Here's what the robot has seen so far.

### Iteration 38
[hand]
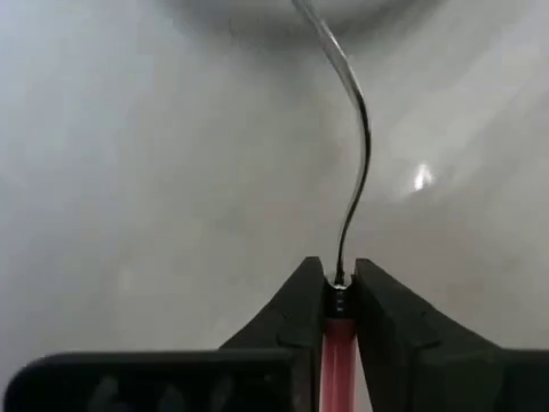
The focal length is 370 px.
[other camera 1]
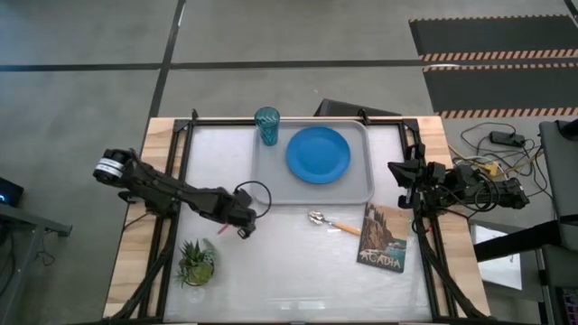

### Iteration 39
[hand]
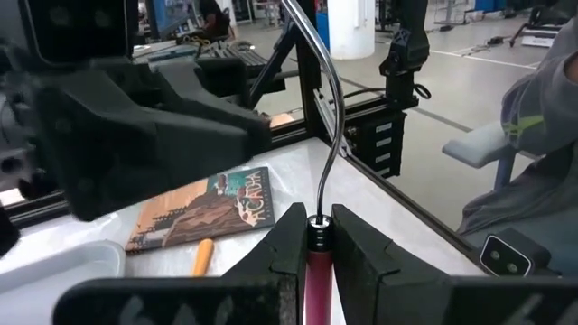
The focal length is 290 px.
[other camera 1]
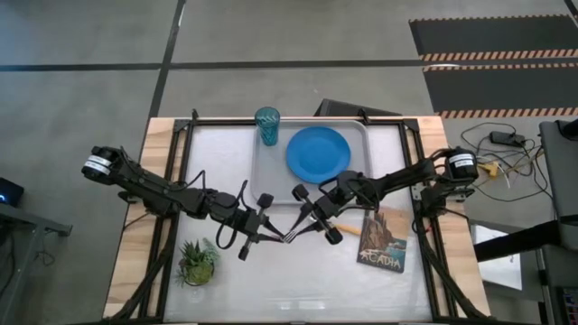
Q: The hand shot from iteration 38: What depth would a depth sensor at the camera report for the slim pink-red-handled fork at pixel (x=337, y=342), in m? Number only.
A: 0.098
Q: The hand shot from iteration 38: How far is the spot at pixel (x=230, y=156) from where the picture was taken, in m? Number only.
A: 0.140
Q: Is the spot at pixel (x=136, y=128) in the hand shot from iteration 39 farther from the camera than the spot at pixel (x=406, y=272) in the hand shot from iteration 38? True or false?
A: false
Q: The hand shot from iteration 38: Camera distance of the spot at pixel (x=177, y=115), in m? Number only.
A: 0.142
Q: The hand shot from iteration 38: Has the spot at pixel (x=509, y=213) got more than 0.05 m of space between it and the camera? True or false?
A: true
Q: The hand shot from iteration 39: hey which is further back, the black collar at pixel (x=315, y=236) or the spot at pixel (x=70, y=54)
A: spot at pixel (x=70, y=54)
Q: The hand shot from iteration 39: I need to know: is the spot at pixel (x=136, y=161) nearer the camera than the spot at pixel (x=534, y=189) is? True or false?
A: true
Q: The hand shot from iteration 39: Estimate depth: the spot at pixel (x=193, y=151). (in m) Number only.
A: 0.105
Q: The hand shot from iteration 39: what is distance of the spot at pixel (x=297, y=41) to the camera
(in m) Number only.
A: 0.543
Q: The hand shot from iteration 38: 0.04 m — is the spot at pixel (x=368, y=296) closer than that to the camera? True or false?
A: false
